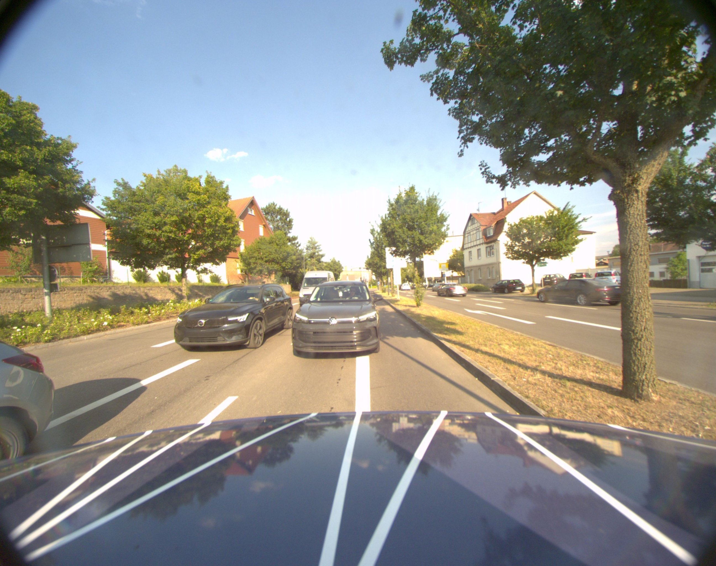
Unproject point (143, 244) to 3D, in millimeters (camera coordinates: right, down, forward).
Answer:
(-10777, -2032, 12563)

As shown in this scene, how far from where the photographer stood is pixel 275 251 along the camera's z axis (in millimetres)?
24101

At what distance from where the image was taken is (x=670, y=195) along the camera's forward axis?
11354mm

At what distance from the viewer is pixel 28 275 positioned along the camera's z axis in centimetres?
1611

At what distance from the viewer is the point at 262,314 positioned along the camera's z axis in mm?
6688

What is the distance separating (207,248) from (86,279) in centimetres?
1150

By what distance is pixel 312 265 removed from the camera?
2004 inches

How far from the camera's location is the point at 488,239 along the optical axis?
35120 millimetres

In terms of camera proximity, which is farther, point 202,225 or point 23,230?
point 202,225

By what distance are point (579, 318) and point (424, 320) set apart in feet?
19.9

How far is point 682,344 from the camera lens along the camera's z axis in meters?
5.87

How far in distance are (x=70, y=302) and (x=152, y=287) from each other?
519 centimetres

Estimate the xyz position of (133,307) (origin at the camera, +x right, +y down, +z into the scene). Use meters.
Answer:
(-10.60, 1.03, 11.82)

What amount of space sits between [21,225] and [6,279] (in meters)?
15.0

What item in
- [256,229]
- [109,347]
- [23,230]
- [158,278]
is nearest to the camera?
[109,347]

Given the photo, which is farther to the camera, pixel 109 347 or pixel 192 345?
pixel 109 347

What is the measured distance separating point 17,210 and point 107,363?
17.1 ft

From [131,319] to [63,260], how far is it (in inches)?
134

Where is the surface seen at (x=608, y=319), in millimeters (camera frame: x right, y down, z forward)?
(9457, 1266, 9541)

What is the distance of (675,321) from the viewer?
8.74 meters

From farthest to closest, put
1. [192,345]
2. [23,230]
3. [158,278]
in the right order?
[158,278] → [23,230] → [192,345]

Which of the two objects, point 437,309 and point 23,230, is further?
point 437,309

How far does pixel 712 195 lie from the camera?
10.7m
